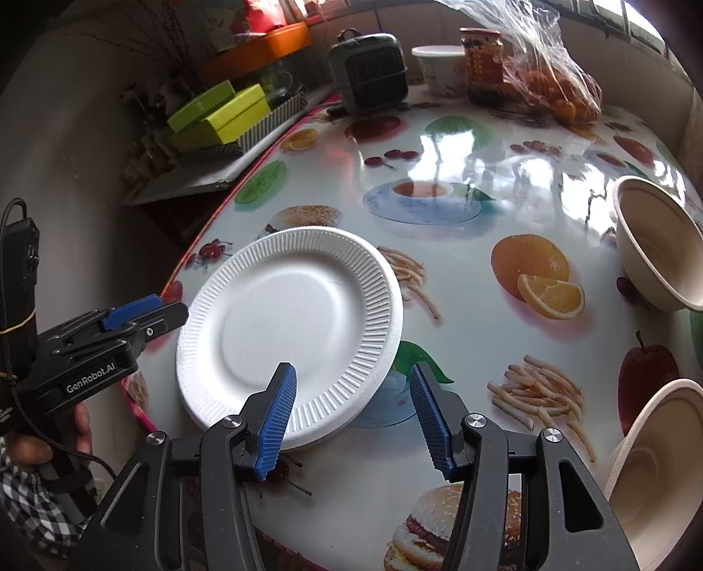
The spot at column 277, row 387 and the spot at column 256, row 317: which one is nearer to the camera?
Options: the spot at column 256, row 317 | the spot at column 277, row 387
Answer: the spot at column 277, row 387
The spot at column 383, row 269 and the spot at column 342, row 144: which one is nearer to the camera?
Options: the spot at column 383, row 269 | the spot at column 342, row 144
Answer: the spot at column 383, row 269
The spot at column 145, row 171 and the spot at column 324, row 247: which one is nearer to the camera?
Options: the spot at column 145, row 171 | the spot at column 324, row 247
Answer: the spot at column 324, row 247
The spot at column 383, row 269 is how far from the spot at column 342, row 144?
Options: 112 millimetres | 52 millimetres | 243 millimetres | 526 millimetres
Answer: 243 millimetres
Estimate the distance between the camera and the spot at column 244, row 345.
Options: 380 millimetres | 189 millimetres | 47 millimetres | 94 millimetres
Answer: 189 millimetres
distance from the spot at column 244, row 345 to the spot at column 324, row 247?
Options: 210 millimetres | 97 millimetres
Answer: 97 millimetres
